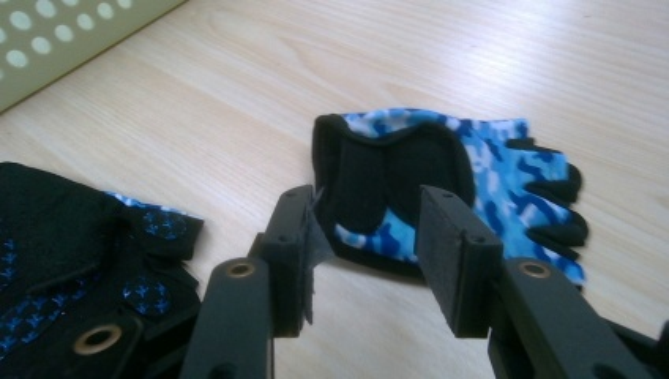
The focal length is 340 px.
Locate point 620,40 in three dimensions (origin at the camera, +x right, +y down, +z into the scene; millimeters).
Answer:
(191, -99, 226)

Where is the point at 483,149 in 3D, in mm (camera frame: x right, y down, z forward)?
(74, -20, 168)

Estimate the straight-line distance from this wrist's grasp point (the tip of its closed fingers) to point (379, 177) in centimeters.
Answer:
4.7

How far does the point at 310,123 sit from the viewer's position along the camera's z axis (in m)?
0.194

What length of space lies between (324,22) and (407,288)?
19.8 cm

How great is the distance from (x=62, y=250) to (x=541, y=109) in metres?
0.244

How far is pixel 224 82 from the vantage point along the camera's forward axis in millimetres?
216

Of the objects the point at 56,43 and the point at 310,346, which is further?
the point at 56,43

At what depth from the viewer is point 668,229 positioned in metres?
0.152

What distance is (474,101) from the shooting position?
200mm

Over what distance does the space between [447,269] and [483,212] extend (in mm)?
82

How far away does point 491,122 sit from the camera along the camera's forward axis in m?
0.179

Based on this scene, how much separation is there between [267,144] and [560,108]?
168mm

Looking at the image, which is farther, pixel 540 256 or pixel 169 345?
pixel 540 256

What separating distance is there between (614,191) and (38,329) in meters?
0.252

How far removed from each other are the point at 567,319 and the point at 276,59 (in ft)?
0.709

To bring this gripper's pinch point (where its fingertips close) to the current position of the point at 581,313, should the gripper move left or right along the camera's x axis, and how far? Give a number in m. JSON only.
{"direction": "right", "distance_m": 0.033}

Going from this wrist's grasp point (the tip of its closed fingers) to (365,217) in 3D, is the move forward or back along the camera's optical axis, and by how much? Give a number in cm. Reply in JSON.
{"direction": "forward", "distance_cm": 3.2}

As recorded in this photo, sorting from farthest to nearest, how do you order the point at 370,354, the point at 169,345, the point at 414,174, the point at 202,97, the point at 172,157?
the point at 202,97 > the point at 172,157 > the point at 414,174 > the point at 370,354 > the point at 169,345

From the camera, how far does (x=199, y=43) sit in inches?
9.46

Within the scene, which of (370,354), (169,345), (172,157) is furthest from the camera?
(172,157)

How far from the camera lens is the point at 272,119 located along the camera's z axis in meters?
0.197

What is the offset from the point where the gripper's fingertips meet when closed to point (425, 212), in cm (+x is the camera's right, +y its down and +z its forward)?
(1.7, 0.0, -1.6)

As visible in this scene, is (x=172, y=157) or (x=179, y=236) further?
(x=172, y=157)

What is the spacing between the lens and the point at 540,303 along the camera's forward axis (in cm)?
5.9

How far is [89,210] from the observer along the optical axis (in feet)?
0.470

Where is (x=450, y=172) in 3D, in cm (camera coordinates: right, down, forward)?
(5.4, -0.8, 15.9)
